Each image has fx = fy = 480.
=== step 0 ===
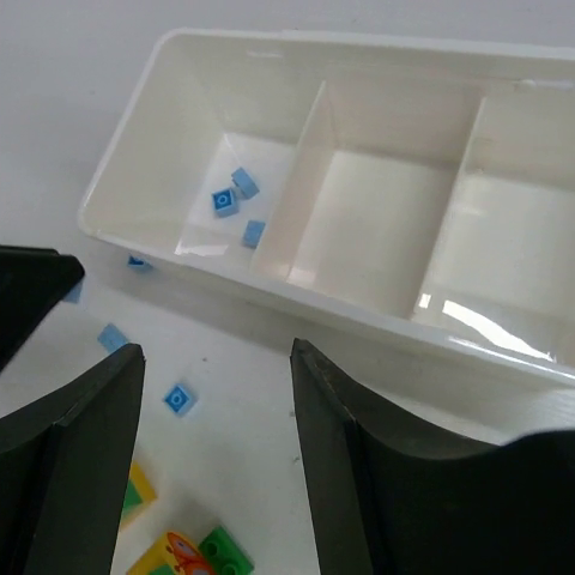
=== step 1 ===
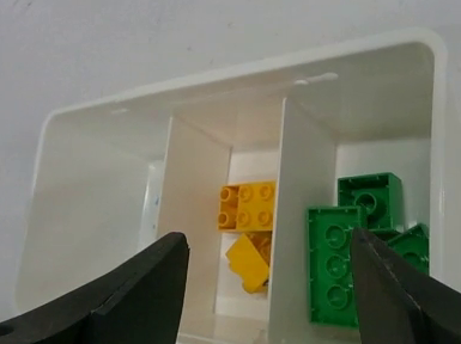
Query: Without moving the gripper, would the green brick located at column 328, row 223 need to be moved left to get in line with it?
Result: yes
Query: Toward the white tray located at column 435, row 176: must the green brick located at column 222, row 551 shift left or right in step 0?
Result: right
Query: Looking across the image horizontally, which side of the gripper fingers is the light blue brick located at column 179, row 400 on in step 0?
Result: left
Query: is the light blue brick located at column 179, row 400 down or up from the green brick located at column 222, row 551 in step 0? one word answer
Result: up
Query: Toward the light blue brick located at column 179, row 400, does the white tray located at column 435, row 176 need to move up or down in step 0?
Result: down
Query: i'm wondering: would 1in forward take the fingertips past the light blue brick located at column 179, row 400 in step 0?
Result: no
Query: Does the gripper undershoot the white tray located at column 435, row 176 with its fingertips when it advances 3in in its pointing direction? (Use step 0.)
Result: yes
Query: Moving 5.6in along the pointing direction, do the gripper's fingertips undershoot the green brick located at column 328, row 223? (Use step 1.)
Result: no
